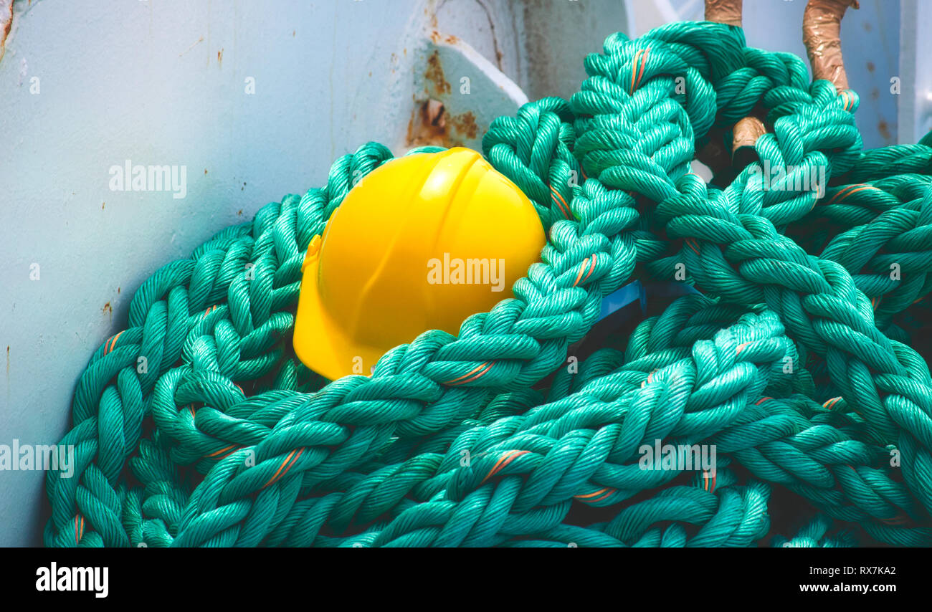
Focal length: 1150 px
The distance between the lens and the yellow hard hat is 42.2 in.
Measured along its longest side, the yellow hard hat is about 10.2 in.
